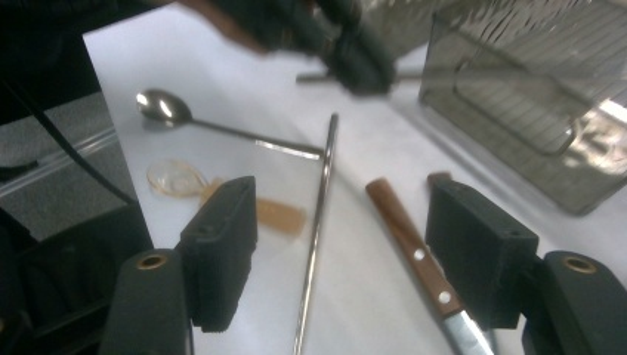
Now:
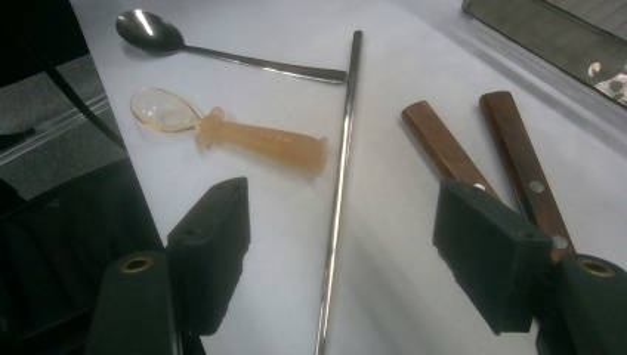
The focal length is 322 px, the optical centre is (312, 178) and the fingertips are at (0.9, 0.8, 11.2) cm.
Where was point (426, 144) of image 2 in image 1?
[383, 214]
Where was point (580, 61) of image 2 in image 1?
[506, 146]
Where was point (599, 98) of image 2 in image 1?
[519, 178]
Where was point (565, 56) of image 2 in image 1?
[495, 142]
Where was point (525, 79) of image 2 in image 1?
[466, 159]
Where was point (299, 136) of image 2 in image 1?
[282, 204]
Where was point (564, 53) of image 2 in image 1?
[494, 140]
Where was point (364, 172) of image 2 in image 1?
[334, 235]
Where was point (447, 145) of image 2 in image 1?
[399, 213]
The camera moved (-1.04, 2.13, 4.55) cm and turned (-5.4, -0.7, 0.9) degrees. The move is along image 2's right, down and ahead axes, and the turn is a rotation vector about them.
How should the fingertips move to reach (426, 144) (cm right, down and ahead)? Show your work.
In image 1: (383, 214)
Lens distortion: small
With the camera's turn undone = (383, 214) rotated by (5.4, 0.7, -0.9) degrees = (387, 182)
Shift in x = 387 - 426 = -39 px
Pixels from centre = 387 - 312 = 75 px
Depth = (focal length × move right - pixels from centre × move ahead) / shift = (322 × (-1.04) - 75 × 4.55) / (-39) = (-334.88 - 341.25) / (-39) = -676.13 / (-39) = 17.3 cm
Right of the camera = (x - centre x) × depth / focal length = (426 - 312) × 17.3 / 322 = 6.1 cm
Down from the camera = (y - centre y) × depth / focal length = (144 - 178) × 17.3 / 322 = -1.8 cm
Offset = (right, down, depth) - fingertips = (6.1, -1.8, 17.3) - (0.9, 0.8, 11.2) = (5.2, -2.6, 6.1) cm
Is that point where the fingertips would close? no
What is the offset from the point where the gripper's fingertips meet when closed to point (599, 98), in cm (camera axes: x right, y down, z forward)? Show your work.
In image 1: (519, 178)
Lens distortion: small
With the camera's turn undone = (519, 178) rotated by (5.4, 0.7, -0.9) degrees = (525, 144)
Shift in x = 525 - 599 = -74 px
Pixels from centre = 525 - 312 = 213 px
Depth = (focal length × move right - pixels from centre × move ahead) / shift = (322 × (-1.04) - 213 × 4.55) / (-74) = (-334.88 - 969.15) / (-74) = -1304.03 / (-74) = 17.6 cm
Right of the camera ≈ 15.9 cm
Down from the camera ≈ -4.4 cm
Offset = (right, down, depth) - fingertips = (15.9, -4.4, 17.6) - (0.9, 0.8, 11.2) = (15.0, -5.2, 6.4) cm
Is that point where the fingertips would close? no
